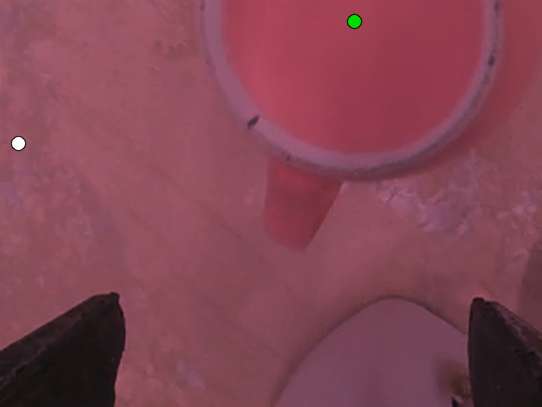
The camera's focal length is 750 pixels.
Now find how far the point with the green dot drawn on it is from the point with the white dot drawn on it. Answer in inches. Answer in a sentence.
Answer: The distance is about 7.5 inches.
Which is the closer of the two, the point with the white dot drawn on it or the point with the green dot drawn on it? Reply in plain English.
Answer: Looks like the point with the green dot drawn on it.
